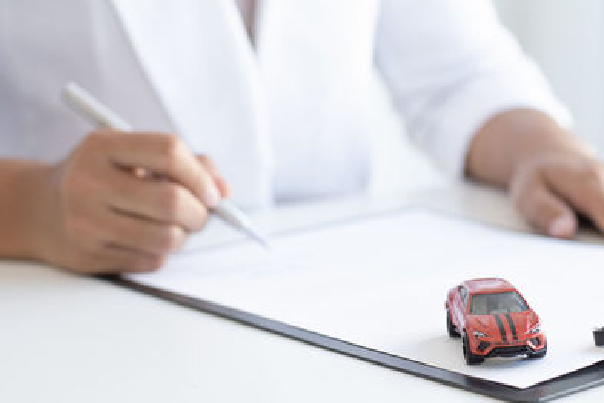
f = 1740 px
Checking the clipboard located at (491, 386) against the white paper, the farther from the camera turns out to be the white paper.
The longest side of the white pen is approximately 0.144 metres.
As the crow flies, the white pen located at (119, 123) to the clipboard located at (491, 386) is 0.355 metres.
The white pen appears at a camera distance of 0.986 metres.
